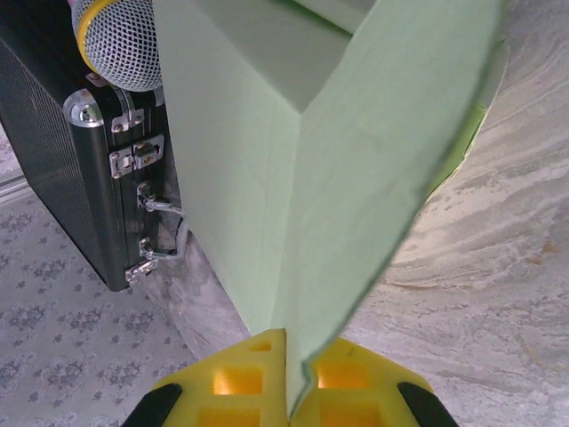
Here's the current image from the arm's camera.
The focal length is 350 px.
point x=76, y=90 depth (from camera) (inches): 7.6
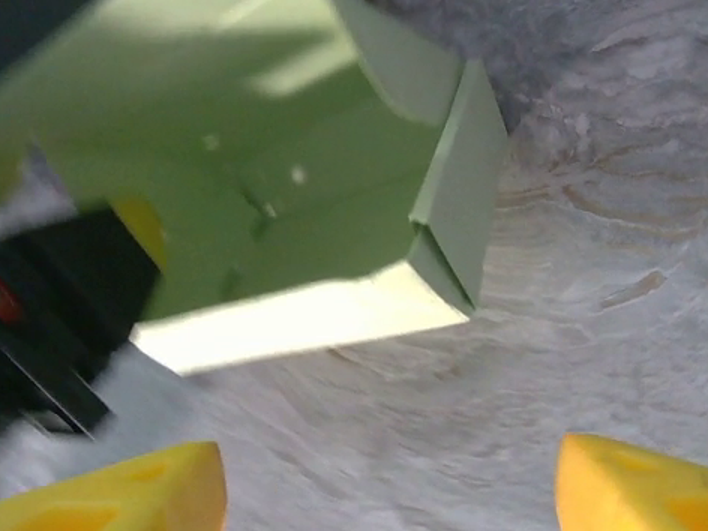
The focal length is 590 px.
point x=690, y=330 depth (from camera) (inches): 7.7
